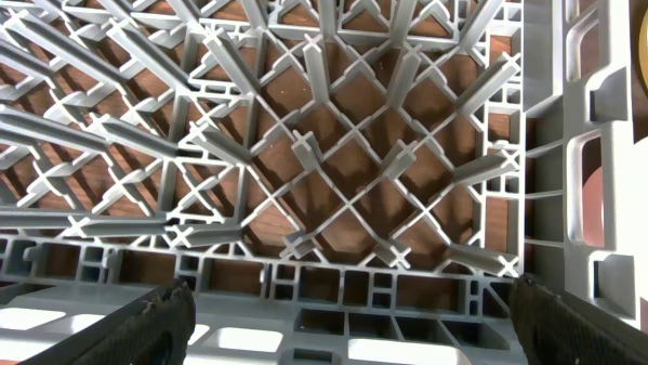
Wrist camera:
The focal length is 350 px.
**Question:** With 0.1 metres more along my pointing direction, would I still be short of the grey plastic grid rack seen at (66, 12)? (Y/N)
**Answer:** Y

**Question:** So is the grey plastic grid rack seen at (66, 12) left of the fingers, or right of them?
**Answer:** I'd say left.

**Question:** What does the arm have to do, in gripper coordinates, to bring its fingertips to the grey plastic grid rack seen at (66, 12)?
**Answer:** Go 0.223 metres left, 0.063 metres up and 0.230 metres forward.

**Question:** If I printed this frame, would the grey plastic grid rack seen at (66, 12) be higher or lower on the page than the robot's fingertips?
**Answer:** In the frame, the grey plastic grid rack seen at (66, 12) appears higher than the robot's fingertips.

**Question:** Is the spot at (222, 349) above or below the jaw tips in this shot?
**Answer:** The spot at (222, 349) appears below the jaw tips in the shot.

